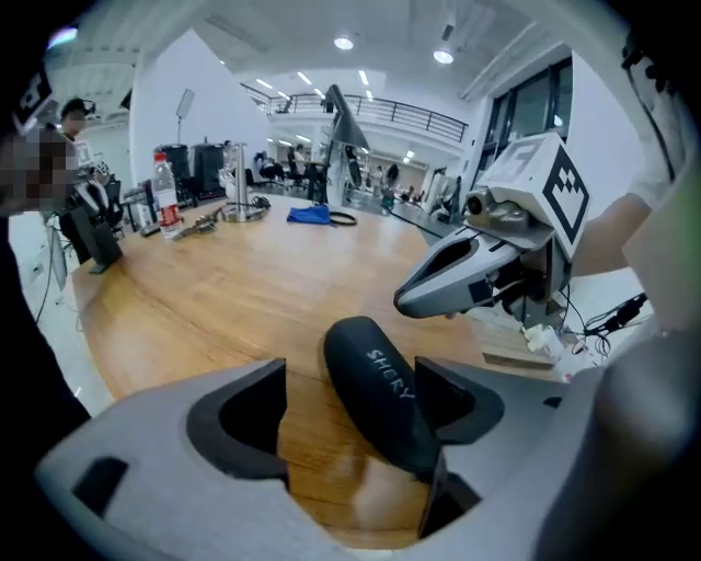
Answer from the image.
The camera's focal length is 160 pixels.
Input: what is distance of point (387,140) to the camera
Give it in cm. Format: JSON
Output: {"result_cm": 442.9}
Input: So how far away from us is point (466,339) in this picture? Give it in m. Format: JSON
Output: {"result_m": 0.234}
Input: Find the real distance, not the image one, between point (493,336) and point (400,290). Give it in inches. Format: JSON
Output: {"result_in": 56.9}
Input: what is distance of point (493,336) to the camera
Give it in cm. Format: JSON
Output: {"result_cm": 101.6}
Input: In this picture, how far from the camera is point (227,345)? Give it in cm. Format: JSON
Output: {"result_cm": 15.7}
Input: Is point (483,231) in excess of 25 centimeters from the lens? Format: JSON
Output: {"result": false}
